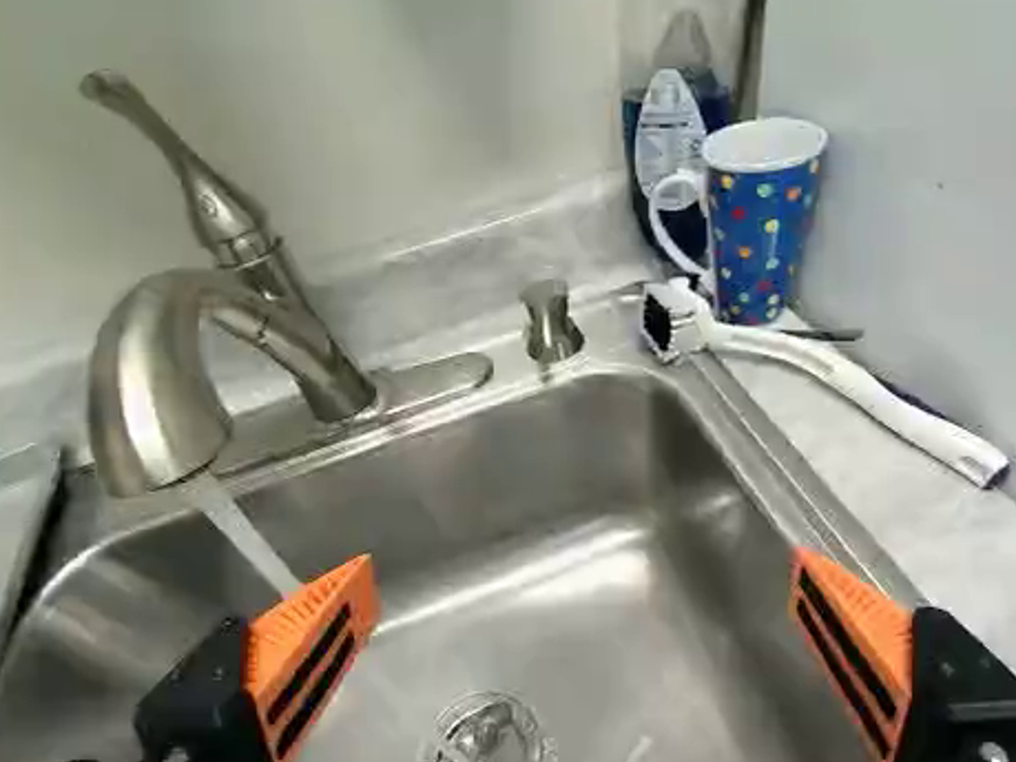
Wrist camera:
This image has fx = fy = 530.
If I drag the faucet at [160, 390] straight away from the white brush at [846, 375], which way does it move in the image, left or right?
left

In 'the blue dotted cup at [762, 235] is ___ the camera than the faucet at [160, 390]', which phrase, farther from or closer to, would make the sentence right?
farther from

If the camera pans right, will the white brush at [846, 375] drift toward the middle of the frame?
yes

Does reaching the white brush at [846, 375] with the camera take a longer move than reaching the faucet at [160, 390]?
yes

